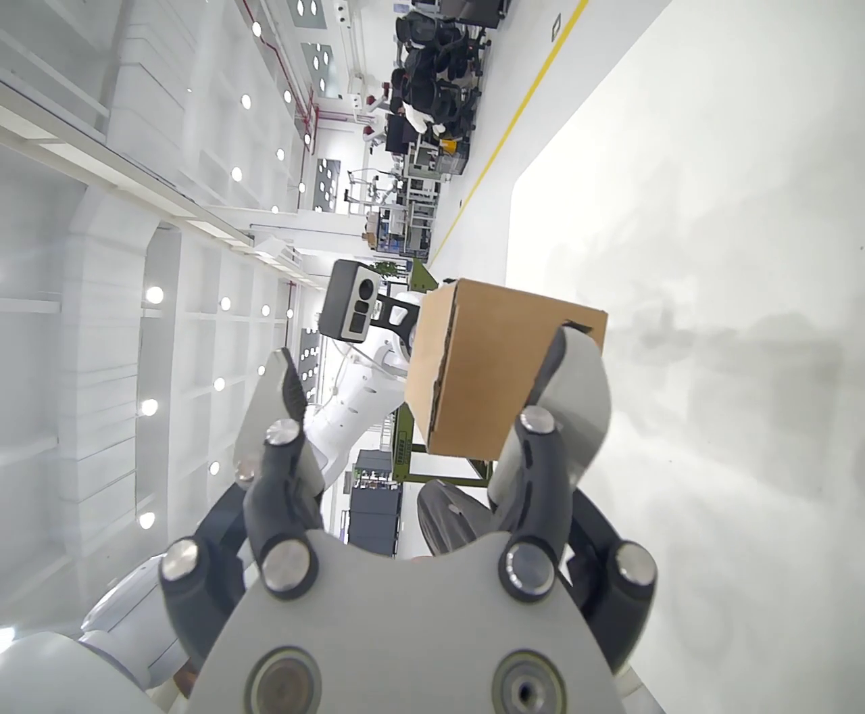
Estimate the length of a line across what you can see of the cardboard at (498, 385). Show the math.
True span ≈ 8.4 cm
Opposite edges: (484, 459), (518, 291)
Span in pixels = √((518 - 484)² + (459 - 291)²) = 171 px
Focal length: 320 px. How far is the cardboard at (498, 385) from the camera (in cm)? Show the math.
Distance = focal length × true span / span in pixels = 320 × 8.4 / 171 = 15.7 cm
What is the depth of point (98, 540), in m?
3.108
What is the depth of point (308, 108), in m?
5.669
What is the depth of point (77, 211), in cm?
290.2
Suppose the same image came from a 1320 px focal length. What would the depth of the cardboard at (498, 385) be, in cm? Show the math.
Distance = focal length × true span / span in pixels = 1320 × 8.4 / 171 = 64.8 cm
